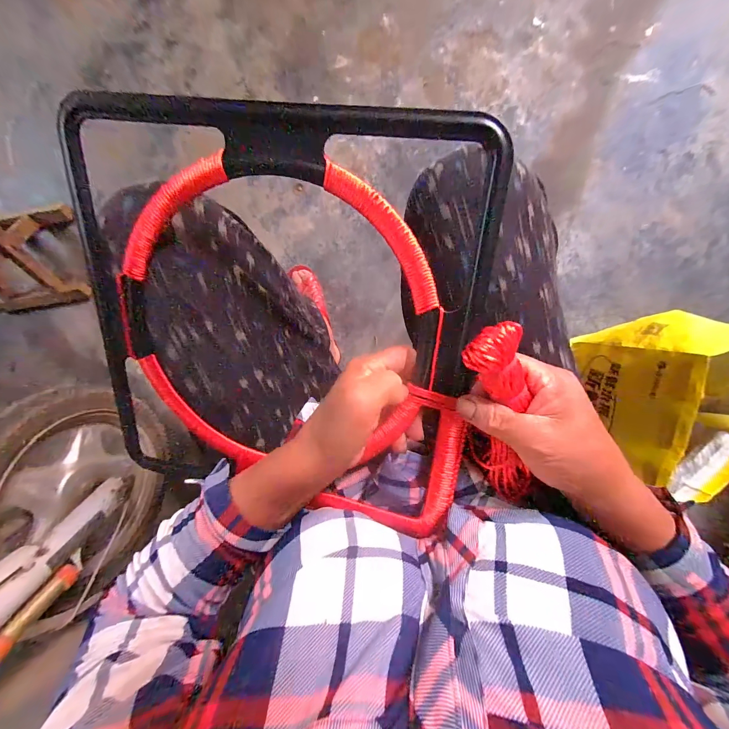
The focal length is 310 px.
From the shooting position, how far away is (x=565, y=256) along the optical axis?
0.658m

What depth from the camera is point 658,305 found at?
0.656 meters

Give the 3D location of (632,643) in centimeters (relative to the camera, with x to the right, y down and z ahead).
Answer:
(15.1, 15.7, 17.6)

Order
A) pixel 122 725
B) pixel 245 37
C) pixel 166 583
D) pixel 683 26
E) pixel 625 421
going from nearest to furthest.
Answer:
pixel 122 725 < pixel 166 583 < pixel 625 421 < pixel 683 26 < pixel 245 37

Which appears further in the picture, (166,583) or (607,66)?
(607,66)

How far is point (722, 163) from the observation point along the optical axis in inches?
23.05

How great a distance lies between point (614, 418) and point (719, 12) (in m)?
0.764

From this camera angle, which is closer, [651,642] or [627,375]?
[651,642]

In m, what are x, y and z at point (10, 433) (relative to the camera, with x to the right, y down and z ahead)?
(-0.568, 0.111, 0.500)

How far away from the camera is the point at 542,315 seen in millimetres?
277

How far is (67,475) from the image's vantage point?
1.953ft

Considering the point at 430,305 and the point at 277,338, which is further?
the point at 277,338

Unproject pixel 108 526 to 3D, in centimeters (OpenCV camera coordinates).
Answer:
(-49.1, 31.2, 59.8)

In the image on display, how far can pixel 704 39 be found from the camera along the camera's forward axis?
568 mm

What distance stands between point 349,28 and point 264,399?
81.3cm

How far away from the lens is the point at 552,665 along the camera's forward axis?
167 mm

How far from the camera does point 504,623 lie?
0.602 feet

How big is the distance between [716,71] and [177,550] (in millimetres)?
1104

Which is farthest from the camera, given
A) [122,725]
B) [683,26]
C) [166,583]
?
[683,26]

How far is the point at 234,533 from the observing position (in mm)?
247

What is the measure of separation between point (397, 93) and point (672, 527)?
81.1 cm

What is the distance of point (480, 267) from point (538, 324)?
72 mm

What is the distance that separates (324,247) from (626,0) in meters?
0.714
